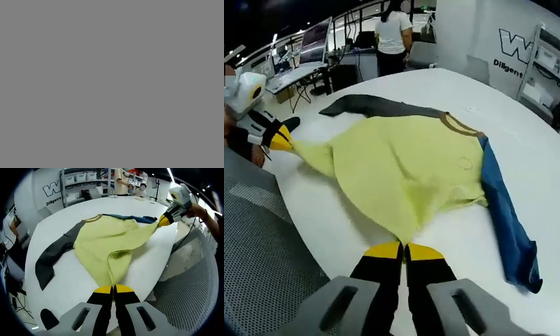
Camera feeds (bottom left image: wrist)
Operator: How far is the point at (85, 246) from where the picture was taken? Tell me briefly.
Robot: Somewhere near 25.4 cm.
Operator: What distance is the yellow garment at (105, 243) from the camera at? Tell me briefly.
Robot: Looks like 26.4 cm.
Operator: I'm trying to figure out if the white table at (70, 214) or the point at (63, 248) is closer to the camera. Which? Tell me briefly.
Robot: The point at (63, 248) is closer to the camera.
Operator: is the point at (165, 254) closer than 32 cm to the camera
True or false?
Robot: true
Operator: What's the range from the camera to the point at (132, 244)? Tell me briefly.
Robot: I'd say 23.7 cm.
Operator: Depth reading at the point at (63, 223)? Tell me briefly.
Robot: Depth: 39.9 cm.
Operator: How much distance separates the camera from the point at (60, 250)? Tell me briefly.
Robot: 23.0 cm.
